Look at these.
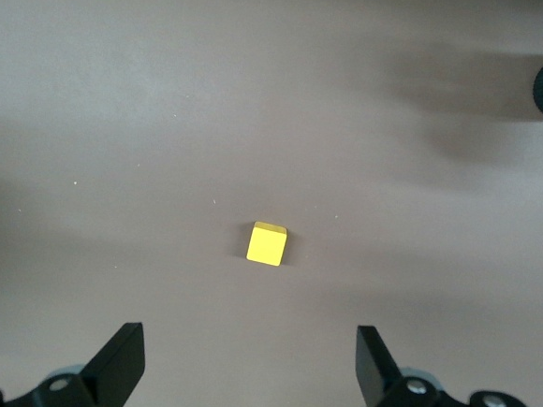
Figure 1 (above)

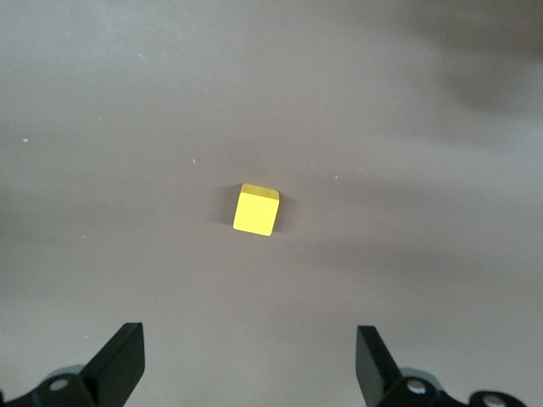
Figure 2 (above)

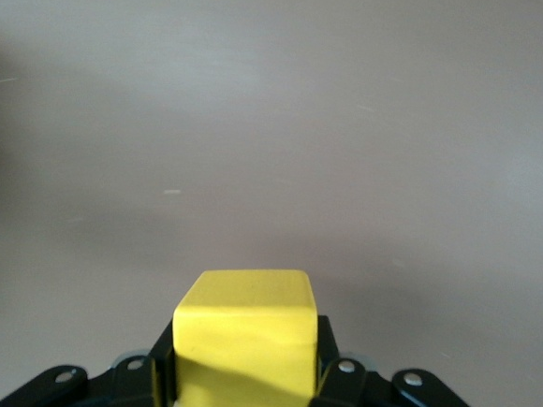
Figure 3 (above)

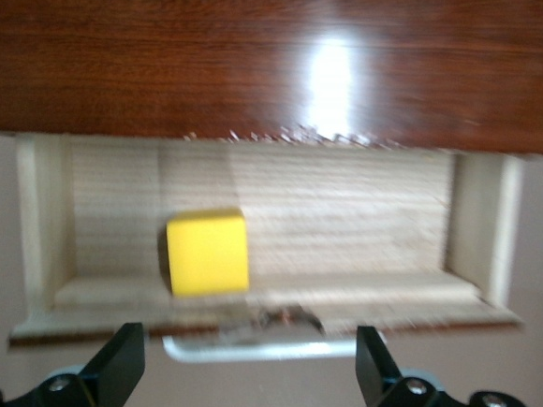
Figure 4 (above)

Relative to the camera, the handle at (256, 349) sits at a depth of 10.1 inches.
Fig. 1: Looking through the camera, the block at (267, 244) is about 20.9 inches away.
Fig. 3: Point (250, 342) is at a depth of 5.2 inches.
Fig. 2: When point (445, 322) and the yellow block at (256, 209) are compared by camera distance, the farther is point (445, 322).
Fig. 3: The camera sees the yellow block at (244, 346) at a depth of 5.2 inches.
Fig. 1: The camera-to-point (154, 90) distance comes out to 21.5 inches.
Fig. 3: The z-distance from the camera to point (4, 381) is 15.3 inches.
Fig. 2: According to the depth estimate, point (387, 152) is 18.8 inches from the camera.
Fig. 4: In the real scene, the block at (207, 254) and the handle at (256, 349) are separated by 3.2 inches, point to point.
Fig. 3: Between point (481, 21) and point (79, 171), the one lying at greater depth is point (79, 171).
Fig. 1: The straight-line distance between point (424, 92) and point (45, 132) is 22.9 inches.
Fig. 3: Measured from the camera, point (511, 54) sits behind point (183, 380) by 6.5 inches.
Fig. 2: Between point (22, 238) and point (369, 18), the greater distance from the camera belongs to point (22, 238).
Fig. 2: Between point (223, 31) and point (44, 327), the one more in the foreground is point (223, 31).
